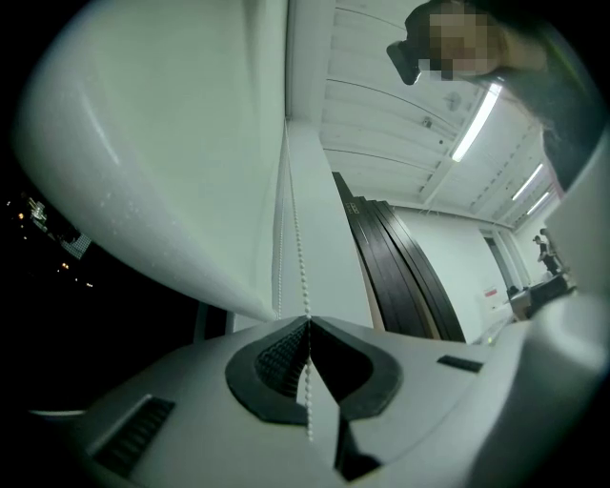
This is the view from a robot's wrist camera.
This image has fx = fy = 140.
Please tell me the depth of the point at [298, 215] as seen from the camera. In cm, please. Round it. 35
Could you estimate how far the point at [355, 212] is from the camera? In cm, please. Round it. 46
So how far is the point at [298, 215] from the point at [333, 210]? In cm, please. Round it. 10
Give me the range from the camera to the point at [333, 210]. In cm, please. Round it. 38
